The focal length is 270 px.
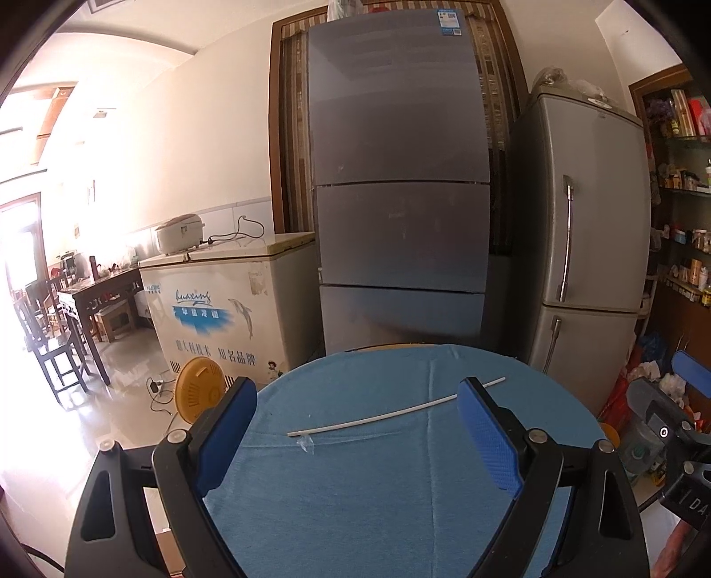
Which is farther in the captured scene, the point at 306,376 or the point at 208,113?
the point at 208,113

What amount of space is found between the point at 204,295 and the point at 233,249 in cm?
31.2

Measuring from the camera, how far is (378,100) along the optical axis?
66.7cm

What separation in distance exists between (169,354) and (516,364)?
6.170 feet

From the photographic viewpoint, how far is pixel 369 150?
2.430 feet

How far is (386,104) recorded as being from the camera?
2.189ft

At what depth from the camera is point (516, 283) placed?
1.17 m

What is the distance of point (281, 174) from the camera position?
5.063 ft

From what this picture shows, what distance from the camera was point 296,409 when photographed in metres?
0.59

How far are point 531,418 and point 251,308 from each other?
111.5cm

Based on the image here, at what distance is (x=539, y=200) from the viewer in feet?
2.59

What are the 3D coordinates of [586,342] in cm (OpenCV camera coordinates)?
(85.2, 13.7, 72.9)

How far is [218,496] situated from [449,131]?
1041 millimetres

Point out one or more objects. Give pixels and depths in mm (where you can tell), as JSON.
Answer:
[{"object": "white chest freezer", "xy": [221, 303], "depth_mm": 1188}, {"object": "blue cloth", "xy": [378, 489], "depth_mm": 386}, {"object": "long thin white straw", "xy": [391, 415], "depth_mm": 561}, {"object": "tall grey fridge", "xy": [400, 177], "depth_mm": 747}, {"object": "yellow fan", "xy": [200, 395], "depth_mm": 1046}, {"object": "older silver fridge", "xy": [586, 222]}]

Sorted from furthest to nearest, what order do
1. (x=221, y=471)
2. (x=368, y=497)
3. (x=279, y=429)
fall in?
1. (x=279, y=429)
2. (x=368, y=497)
3. (x=221, y=471)

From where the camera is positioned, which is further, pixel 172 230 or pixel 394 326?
pixel 172 230

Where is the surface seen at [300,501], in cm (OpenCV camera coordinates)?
(-9.1, 33.0, 36.4)

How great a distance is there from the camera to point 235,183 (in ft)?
5.41
